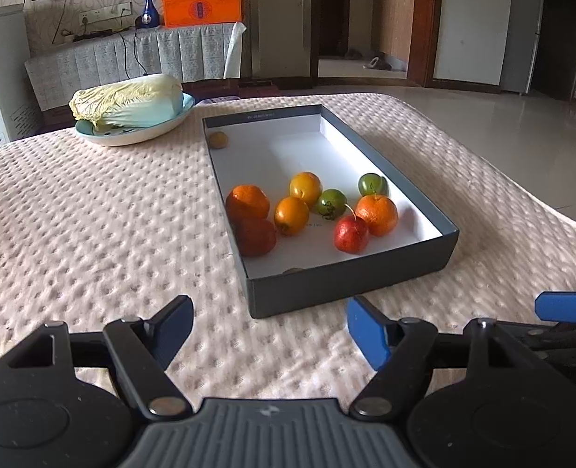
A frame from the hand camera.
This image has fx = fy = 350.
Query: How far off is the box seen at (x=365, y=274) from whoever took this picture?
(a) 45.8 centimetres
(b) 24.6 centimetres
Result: b
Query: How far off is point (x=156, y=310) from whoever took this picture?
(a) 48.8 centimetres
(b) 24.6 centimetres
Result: b
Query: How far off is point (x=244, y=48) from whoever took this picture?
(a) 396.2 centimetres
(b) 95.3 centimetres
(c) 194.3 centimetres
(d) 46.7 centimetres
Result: c
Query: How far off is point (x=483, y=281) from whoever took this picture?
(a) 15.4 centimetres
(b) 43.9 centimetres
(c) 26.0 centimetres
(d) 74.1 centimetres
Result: c
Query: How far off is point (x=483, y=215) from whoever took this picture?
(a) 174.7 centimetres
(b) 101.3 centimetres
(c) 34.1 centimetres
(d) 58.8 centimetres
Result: c
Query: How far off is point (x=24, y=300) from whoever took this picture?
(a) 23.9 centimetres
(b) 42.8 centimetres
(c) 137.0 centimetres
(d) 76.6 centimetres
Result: a
